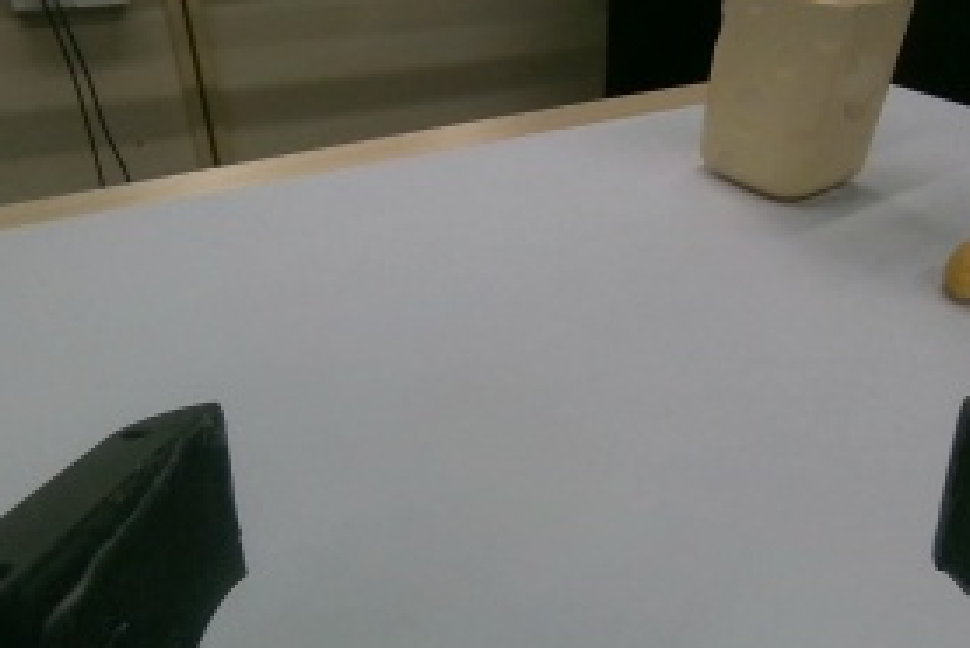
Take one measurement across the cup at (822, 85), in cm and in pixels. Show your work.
True span ≈ 9.9 cm
Edge pixels: (716, 54), (884, 104)
Span in the image = √((884 - 716)² + (104 - 54)²) = 175 px
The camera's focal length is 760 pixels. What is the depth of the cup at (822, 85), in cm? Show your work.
Depth = focal length · true span / span in the image = 760 · 9.9 / 175 = 43.0 cm
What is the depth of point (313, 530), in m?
0.231
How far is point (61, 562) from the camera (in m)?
0.062
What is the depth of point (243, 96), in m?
1.463
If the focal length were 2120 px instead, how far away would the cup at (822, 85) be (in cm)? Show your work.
Depth = focal length · true span / span in the image = 2120 · 9.9 / 175 = 119.9 cm
